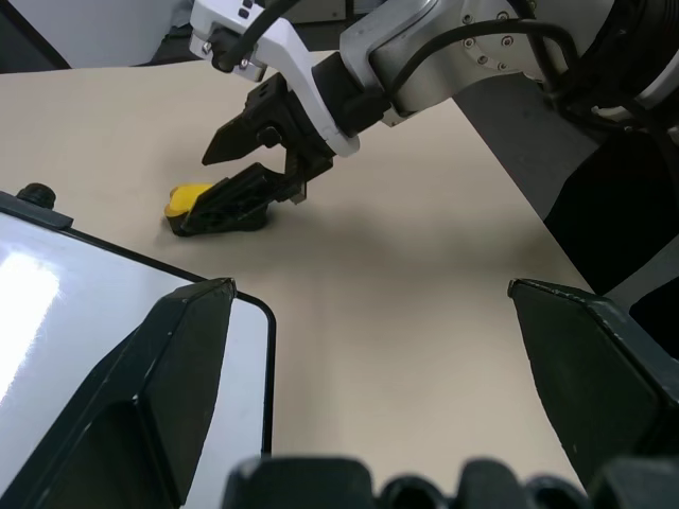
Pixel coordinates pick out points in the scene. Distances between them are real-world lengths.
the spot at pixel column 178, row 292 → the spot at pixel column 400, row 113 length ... 21cm
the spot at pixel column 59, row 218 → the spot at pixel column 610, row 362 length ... 21cm
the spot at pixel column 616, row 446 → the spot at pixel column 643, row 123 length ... 23cm
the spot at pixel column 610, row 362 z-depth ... 7cm
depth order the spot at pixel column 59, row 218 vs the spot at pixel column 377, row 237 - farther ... the spot at pixel column 377, row 237
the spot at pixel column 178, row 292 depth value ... 8cm
